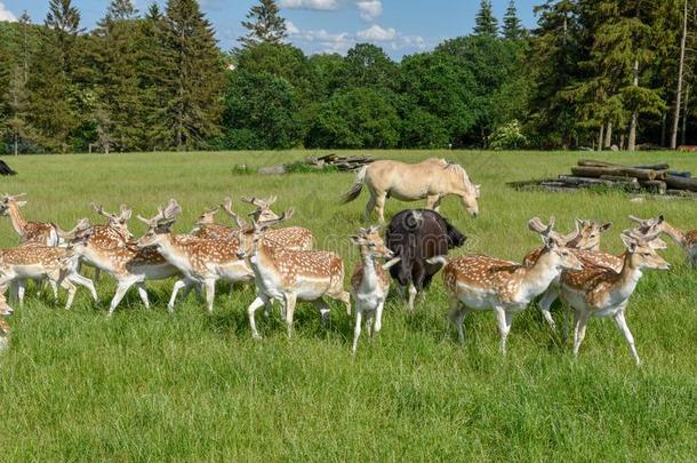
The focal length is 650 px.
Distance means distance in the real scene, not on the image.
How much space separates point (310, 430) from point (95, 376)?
223cm

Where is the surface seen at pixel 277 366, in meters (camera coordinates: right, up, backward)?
(-0.64, -1.22, -5.85)

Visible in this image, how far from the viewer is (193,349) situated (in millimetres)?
6340

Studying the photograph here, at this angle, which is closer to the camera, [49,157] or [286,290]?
[286,290]

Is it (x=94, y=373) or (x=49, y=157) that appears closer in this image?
(x=94, y=373)

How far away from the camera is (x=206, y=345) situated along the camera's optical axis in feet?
21.3

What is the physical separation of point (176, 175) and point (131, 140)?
36170mm

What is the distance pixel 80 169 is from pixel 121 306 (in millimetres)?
23069

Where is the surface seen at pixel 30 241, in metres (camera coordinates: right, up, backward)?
(-4.60, -0.15, -9.36)

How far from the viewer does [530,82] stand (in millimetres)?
59438

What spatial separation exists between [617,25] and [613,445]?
40333 millimetres

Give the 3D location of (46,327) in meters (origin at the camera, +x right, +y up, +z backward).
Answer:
(-3.24, -1.03, -6.95)

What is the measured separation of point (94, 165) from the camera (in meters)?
32.7

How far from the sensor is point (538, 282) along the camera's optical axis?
608 cm

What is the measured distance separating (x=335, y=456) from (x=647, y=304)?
4.72 metres

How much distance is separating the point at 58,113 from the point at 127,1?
718 inches

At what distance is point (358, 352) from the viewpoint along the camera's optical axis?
6.32 meters

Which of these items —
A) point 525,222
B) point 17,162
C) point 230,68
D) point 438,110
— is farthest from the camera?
point 230,68

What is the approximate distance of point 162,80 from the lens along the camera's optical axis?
59.7 meters

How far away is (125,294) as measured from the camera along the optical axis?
28.3ft

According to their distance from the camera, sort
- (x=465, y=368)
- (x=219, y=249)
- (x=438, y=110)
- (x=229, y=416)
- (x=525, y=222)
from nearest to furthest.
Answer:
1. (x=229, y=416)
2. (x=465, y=368)
3. (x=219, y=249)
4. (x=525, y=222)
5. (x=438, y=110)

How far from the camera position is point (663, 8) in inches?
1578

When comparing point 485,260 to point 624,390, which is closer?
point 624,390
